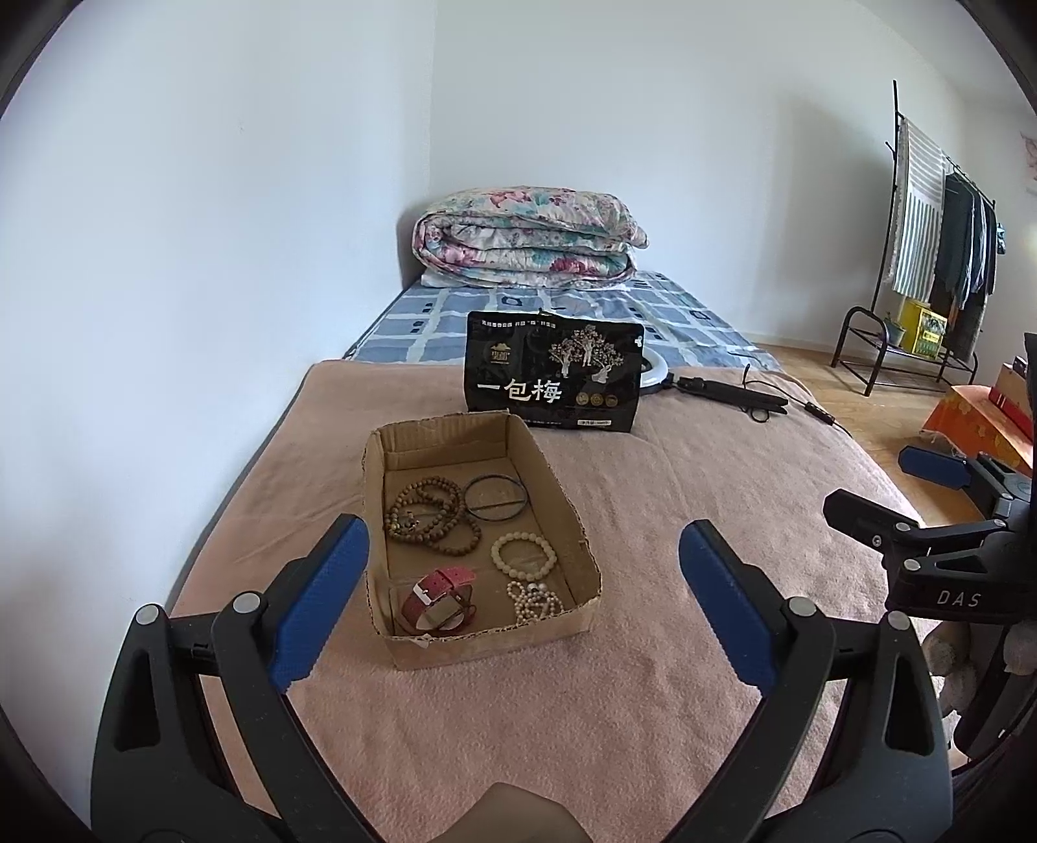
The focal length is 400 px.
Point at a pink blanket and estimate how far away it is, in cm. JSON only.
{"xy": [617, 721], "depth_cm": 22.1}
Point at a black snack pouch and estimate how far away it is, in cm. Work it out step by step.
Position in the image: (552, 370)
Edge pixels: (465, 362), (640, 377)
Size in pixels = √((640 - 465)² + (377 - 362)²) = 176 px
Actual size ≈ 23.2 cm
Distance from the camera = focal length × actual size / size in pixels = 400 × 23.2 / 176 = 52.7 cm
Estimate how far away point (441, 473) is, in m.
0.450
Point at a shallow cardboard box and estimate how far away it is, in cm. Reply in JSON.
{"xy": [462, 446], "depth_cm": 46.3}
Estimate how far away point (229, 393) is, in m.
0.406
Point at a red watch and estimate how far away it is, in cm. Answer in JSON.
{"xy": [448, 610], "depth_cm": 28.8}
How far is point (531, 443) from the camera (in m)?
0.415
